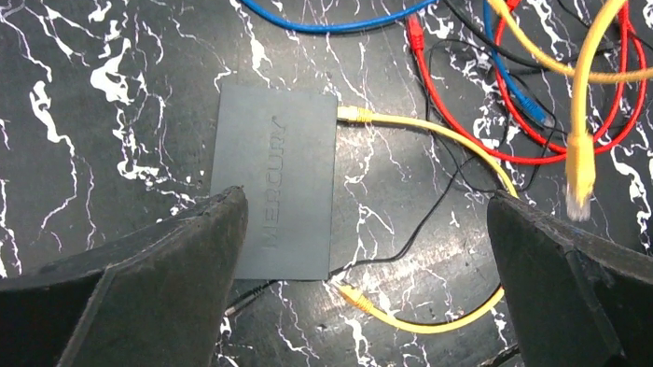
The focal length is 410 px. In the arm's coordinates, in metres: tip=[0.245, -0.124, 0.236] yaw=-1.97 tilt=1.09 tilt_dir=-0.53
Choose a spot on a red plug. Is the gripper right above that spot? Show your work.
Red plug: pixel (413, 25)
Spot straight below the gripper: (309, 213)
Offset right in the image ≈ 0.100 m
Offset up in the image ≈ 0.189 m
Image right, in the arm's axes = (cos(yaw), sin(yaw)) = (cos(-1.97), sin(-1.97)) = (-0.389, -0.921)
Image up, in the arm's axes = (-sin(yaw), cos(yaw)) = (0.921, -0.389)
Move = offset right * image right + offset up * image up = 0.100 * (-0.389, -0.921) + 0.189 * (0.921, -0.389) = (0.135, -0.166) m
New position = tip + move = (0.245, -0.124) + (0.135, -0.166) = (0.380, -0.290) m
Length of the move = sqrt(0.135^2 + (-0.166)^2) = 0.214 m
Lined up (within 0.02 m)? 0.214 >= 0.02, so no
